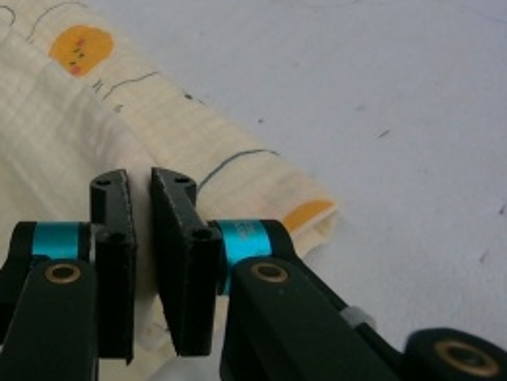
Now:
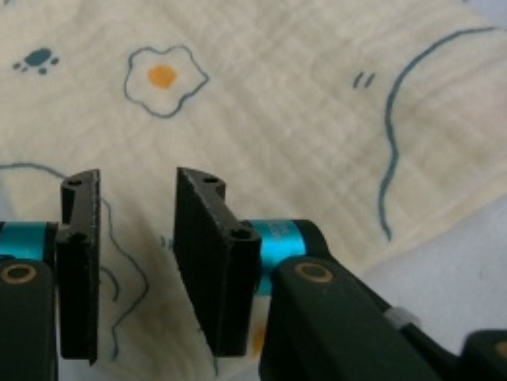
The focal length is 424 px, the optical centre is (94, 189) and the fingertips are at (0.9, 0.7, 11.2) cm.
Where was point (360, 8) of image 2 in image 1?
[177, 134]
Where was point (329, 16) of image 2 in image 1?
[155, 141]
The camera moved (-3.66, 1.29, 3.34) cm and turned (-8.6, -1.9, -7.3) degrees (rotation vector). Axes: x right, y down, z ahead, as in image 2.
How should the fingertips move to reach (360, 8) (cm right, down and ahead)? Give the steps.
Match in image 1: (177, 134)
Lens distortion: small
Corrected for the turn = (177, 134) rotated by (8.6, 1.9, 7.3) degrees = (205, 80)
Disparity in x = 205 - 360 = -155 px
Pixels from centre = 205 - 94 = 111 px
Depth = (focal length · move right - pixels from centre · move ahead) / disparity = (424 · (-3.66) - 111 · 3.34) / (-155) = (-1551.84 - 370.74) / (-155) = -1922.58 / (-155) = 12.4 cm
Right of the camera ≈ 7.9 cm
Down from the camera ≈ -5.4 cm
Offset = (right, down, depth) - fingertips = (7.9, -5.4, 12.4) - (0.9, 0.7, 11.2) = (7.0, -6.1, 1.2) cm
If I closed now, would that point be between the fingertips? no
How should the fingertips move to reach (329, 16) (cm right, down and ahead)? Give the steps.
Match in image 1: (155, 141)
Lens distortion: small
Corrected for the turn = (155, 141) rotated by (8.6, 1.9, 7.3) degrees = (181, 84)
Disparity in x = 181 - 329 = -148 px
Pixels from centre = 181 - 94 = 87 px
Depth = (focal length · move right - pixels from centre · move ahead) / disparity = (424 · (-3.66) - 87 · 3.34) / (-148) = (-1551.84 - 290.58) / (-148) = -1842.42 / (-148) = 12.4 cm
Right of the camera = (x - centre x) · depth / focal length = (329 - 94) · 12.4 / 424 = 6.9 cm
Down from the camera = (y - centre y) · depth / focal length = (16 - 189) · 12.4 / 424 = -5.1 cm
Offset = (right, down, depth) - fingertips = (6.9, -5.1, 12.4) - (0.9, 0.7, 11.2) = (6.0, -5.8, 1.2) cm
If I closed now, would that point be between the fingertips? no
